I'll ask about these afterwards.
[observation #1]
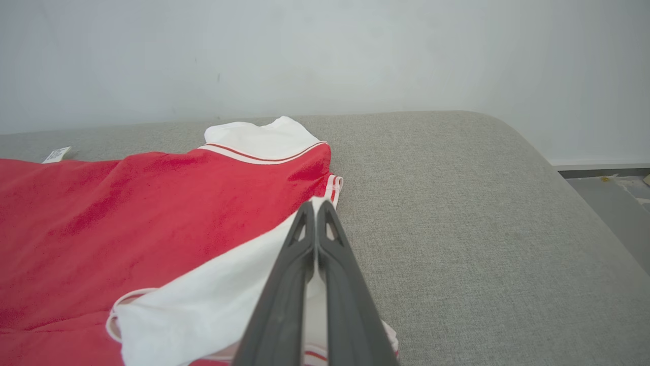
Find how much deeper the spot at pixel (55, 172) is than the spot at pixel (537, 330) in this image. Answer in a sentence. Along the optical axis, the spot at pixel (55, 172) is offset behind the spot at pixel (537, 330) by 4 inches.
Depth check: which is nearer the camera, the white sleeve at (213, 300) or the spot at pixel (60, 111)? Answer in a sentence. Of the white sleeve at (213, 300) and the spot at pixel (60, 111), the shallower in depth is the white sleeve at (213, 300).
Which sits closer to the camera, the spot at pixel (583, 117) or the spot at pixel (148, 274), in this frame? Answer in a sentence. Of the spot at pixel (148, 274) and the spot at pixel (583, 117), the one nearer the lens is the spot at pixel (148, 274).
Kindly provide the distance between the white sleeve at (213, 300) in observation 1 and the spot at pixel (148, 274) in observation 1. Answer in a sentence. Measured in 3D, the distance from the white sleeve at (213, 300) in observation 1 to the spot at pixel (148, 274) in observation 1 is 4 inches.
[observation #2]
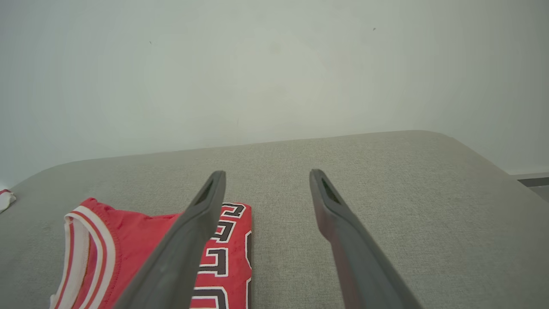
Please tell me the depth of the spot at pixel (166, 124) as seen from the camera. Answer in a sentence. From the lens, the spot at pixel (166, 124) is about 26 inches away.
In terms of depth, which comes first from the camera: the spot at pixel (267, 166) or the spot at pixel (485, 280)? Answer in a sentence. From the camera's viewpoint, the closer of the spot at pixel (267, 166) and the spot at pixel (485, 280) is the spot at pixel (485, 280).
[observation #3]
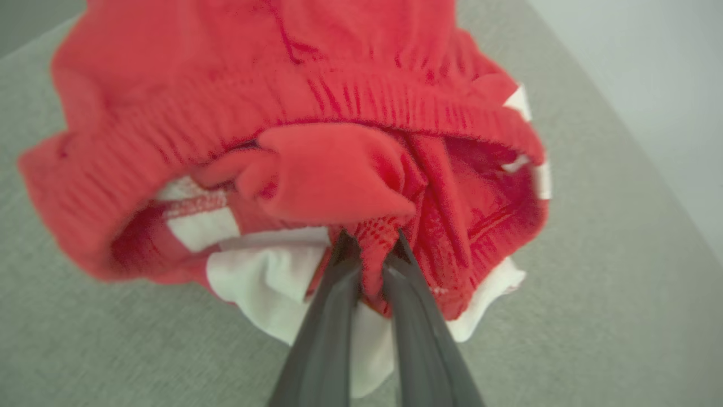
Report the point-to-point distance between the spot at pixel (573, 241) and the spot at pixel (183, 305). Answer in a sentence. Between the spot at pixel (573, 241) and the spot at pixel (183, 305), the distance is 9 inches.
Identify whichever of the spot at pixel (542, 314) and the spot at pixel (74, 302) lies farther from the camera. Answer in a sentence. Between the spot at pixel (542, 314) and the spot at pixel (74, 302), the greater distance from the camera belongs to the spot at pixel (542, 314).
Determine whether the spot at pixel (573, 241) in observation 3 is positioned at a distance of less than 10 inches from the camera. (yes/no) yes
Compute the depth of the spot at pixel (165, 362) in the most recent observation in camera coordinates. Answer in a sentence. In camera coordinates, the spot at pixel (165, 362) in the most recent observation has a depth of 4 inches.
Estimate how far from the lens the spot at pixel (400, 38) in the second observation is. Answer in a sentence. The spot at pixel (400, 38) in the second observation appears at a camera distance of 20 inches.
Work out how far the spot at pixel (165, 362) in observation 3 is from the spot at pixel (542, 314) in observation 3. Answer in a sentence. The distance of the spot at pixel (165, 362) in observation 3 from the spot at pixel (542, 314) in observation 3 is about 7 inches.
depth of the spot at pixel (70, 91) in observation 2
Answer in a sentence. The spot at pixel (70, 91) in observation 2 sits 24 inches from the camera.
